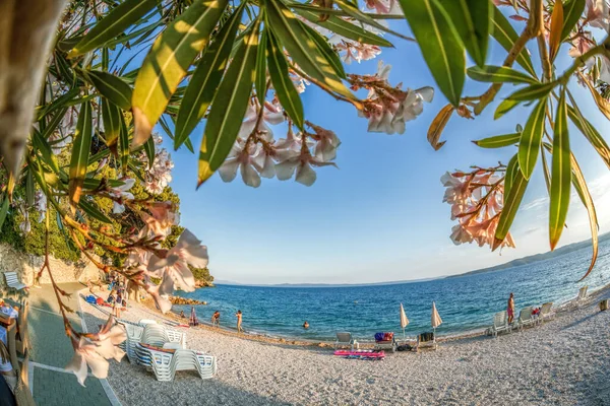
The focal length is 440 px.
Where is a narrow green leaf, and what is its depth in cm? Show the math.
Location: (228, 108)
Opposite edges: (199, 185), (258, 22)
Span in pixels = sqrt((258 - 199)^2 + (185 - 22)^2) = 173 px
True span ≈ 14.0 cm
Distance = focal length * true span / span in pixels = 440 * 14.0 / 173 = 35.6 cm
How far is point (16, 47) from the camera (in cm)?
14.3
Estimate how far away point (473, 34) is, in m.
0.277
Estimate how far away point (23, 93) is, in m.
0.144
